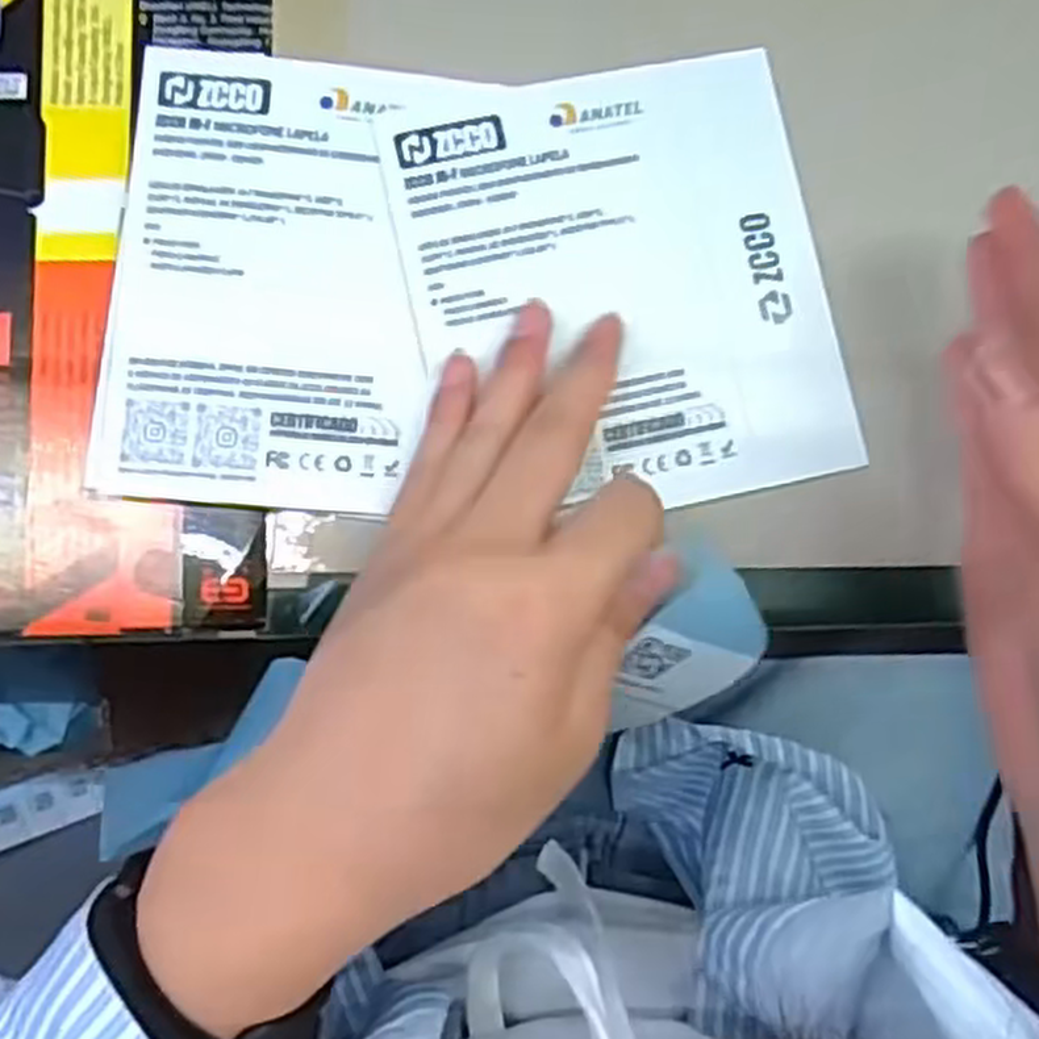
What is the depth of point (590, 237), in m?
0.27
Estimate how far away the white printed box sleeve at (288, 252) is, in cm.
27.0
